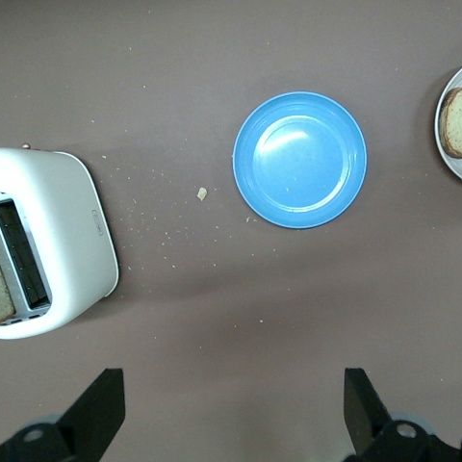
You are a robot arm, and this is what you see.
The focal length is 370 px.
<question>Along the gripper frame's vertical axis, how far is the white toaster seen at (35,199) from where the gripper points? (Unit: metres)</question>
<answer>Up: 0.079 metres</answer>
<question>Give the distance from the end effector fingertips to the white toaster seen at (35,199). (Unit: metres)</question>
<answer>0.364 metres</answer>
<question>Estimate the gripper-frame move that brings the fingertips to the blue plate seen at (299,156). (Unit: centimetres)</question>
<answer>Right: 7.1 centimetres, up: 14.5 centimetres and forward: 41.4 centimetres</answer>
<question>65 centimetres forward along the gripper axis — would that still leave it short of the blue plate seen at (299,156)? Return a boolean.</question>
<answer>False</answer>
